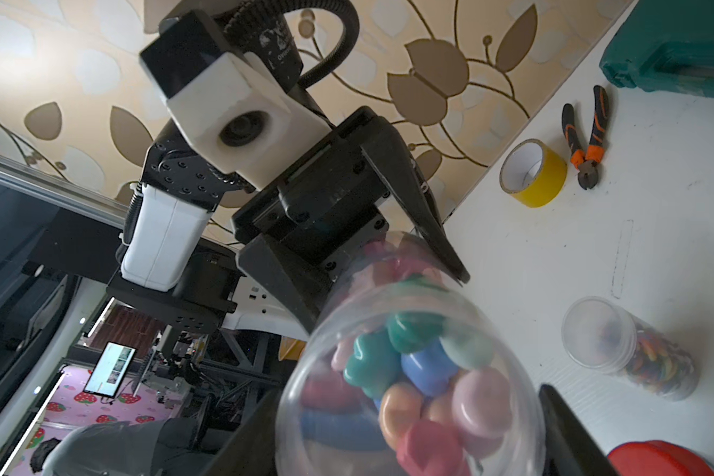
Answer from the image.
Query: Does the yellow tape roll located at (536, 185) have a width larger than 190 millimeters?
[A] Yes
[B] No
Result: [B]
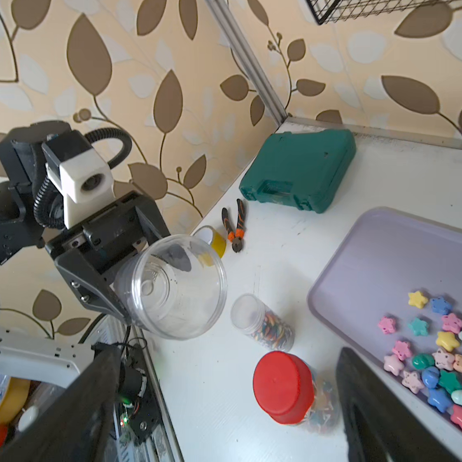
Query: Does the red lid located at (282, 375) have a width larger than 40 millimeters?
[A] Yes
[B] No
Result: [A]
